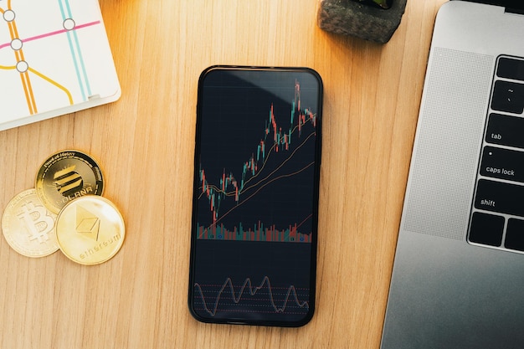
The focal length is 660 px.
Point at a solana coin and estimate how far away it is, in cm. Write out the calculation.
Position in the image: (68, 179)
Endpoints: (36, 192), (99, 166)
Apparent span = √((99 − 36)² + (192 − 166)²) = 68 px
Actual span ≈ 3.9 cm
Distance = focal length × actual span ÷ apparent span = 660 × 3.9 ÷ 68 = 37.9 cm
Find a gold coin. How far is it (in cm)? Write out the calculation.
Position in the image: (89, 230)
Endpoints: (84, 196), (95, 264)
Apparent span = √((95 − 84)² + (264 − 196)²) = 69 px
Actual span ≈ 4.0 cm
Distance = focal length × actual span ÷ apparent span = 660 × 4.0 ÷ 69 = 38.3 cm
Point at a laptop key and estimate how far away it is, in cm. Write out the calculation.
Position in the image: (486, 228)
Endpoints: (471, 223), (502, 233)
Apparent span = √((502 − 471)² + (233 − 223)²) = 33 px
Actual span ≈ 1.8 cm
Distance = focal length × actual span ÷ apparent span = 660 × 1.8 ÷ 33 = 36.0 cm
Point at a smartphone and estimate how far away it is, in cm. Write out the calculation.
Position in the image: (256, 197)
Endpoints: (251, 322), (261, 69)
Apparent span = √((261 − 251)² + (322 − 69)²) = 253 px
Actual span ≈ 14.4 cm
Distance = focal length × actual span ÷ apparent span = 660 × 14.4 ÷ 253 = 37.6 cm
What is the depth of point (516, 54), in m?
0.367
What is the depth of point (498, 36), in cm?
36.9
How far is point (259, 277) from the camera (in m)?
0.374
